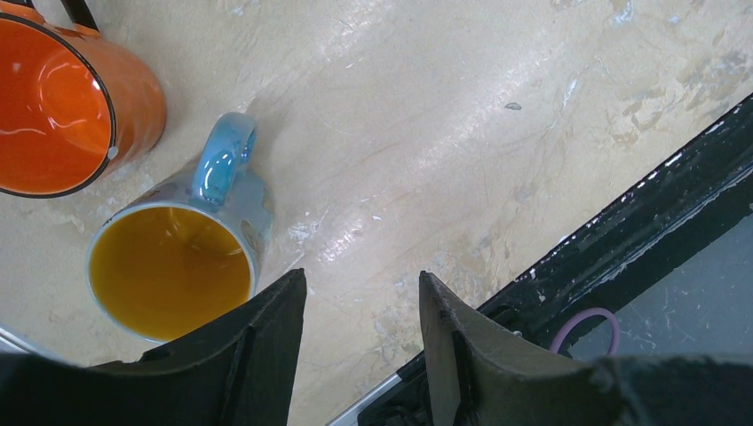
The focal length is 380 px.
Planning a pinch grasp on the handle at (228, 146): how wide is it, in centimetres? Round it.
2
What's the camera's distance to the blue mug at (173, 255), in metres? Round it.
0.26
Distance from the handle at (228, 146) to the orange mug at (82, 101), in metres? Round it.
0.15
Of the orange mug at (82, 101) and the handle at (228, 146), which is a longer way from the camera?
orange mug
